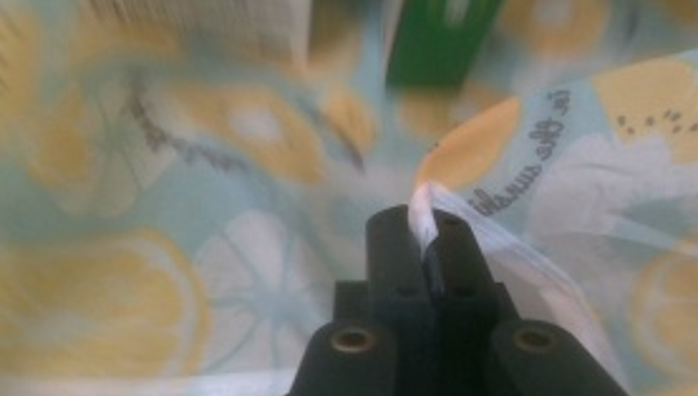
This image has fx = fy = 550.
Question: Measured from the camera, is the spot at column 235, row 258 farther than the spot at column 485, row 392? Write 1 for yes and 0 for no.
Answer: 1

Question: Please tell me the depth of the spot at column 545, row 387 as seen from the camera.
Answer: Looks like 6.1 cm.

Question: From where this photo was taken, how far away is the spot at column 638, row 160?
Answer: The spot at column 638, row 160 sits about 9.6 cm away.

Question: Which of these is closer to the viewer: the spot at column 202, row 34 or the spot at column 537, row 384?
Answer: Pretty sure it's the spot at column 537, row 384.

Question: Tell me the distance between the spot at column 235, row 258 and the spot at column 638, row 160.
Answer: They're about 10.9 cm apart.

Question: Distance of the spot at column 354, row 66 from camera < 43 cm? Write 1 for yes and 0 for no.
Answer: 1

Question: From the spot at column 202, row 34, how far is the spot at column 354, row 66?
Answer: Close to 5.1 cm.

